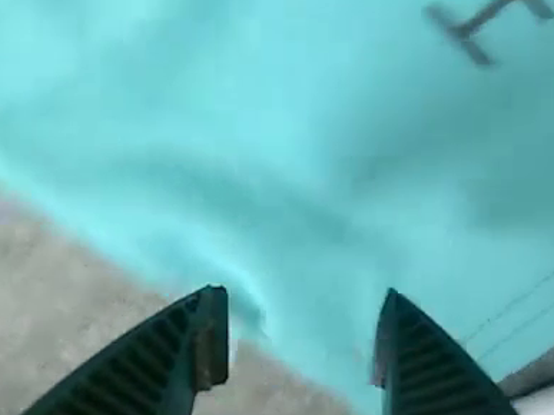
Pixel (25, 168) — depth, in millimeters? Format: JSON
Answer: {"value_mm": 161}
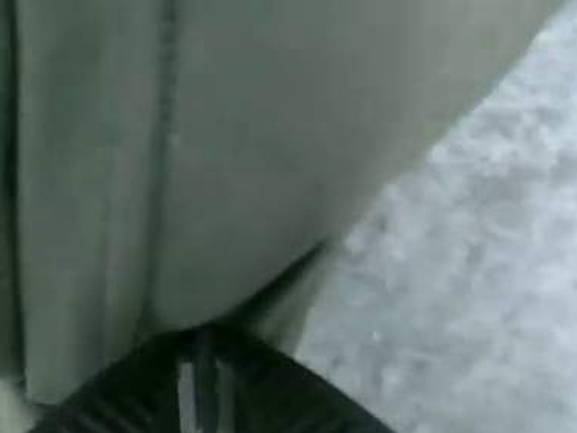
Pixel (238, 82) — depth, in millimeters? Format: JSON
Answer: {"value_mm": 102}
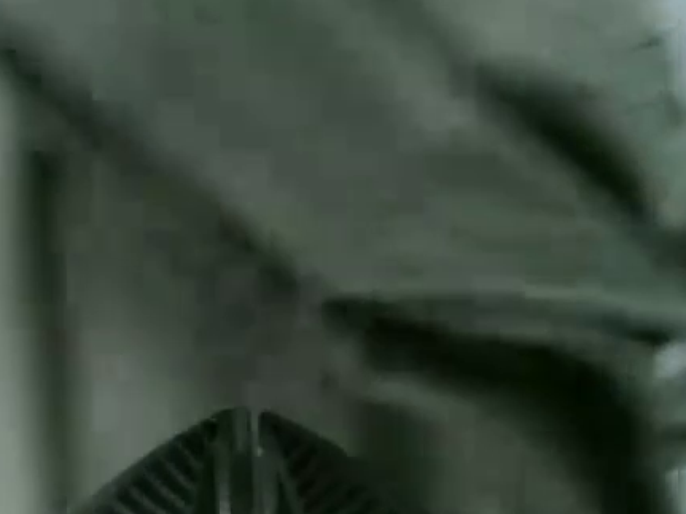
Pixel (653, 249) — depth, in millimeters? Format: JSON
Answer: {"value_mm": 133}
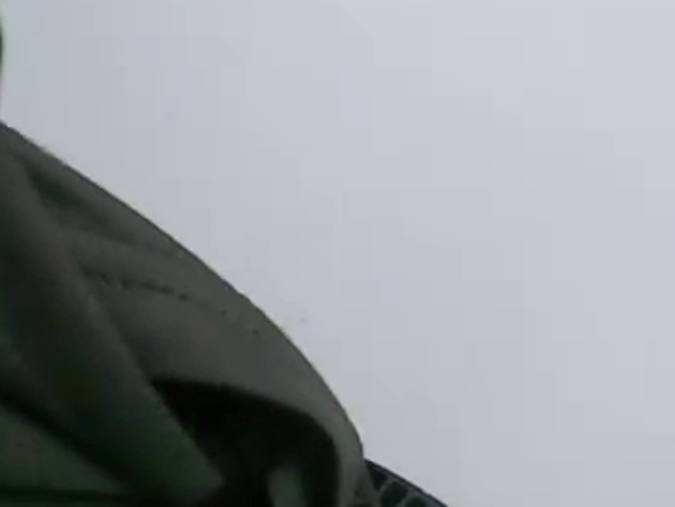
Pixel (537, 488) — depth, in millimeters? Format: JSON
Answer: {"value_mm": 291}
